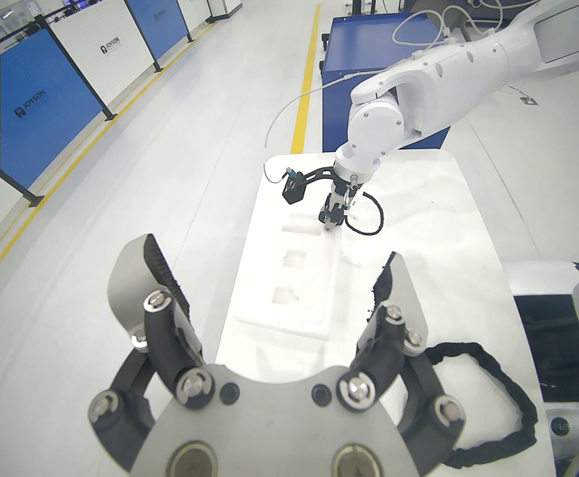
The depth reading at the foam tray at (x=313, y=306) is 16.9 inches.
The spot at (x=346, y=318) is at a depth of 17.4 inches.
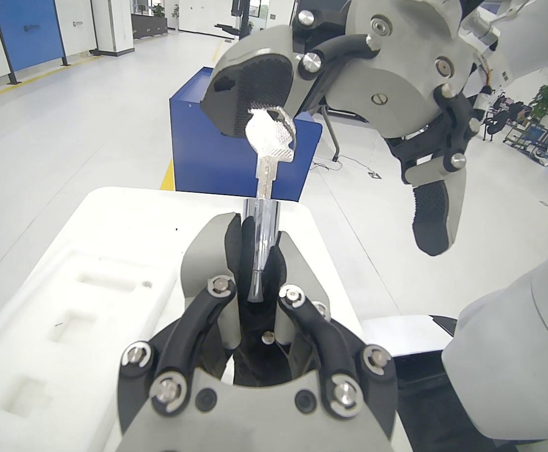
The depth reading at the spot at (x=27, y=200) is 49.5 inches.
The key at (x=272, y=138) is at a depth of 4.8 inches.
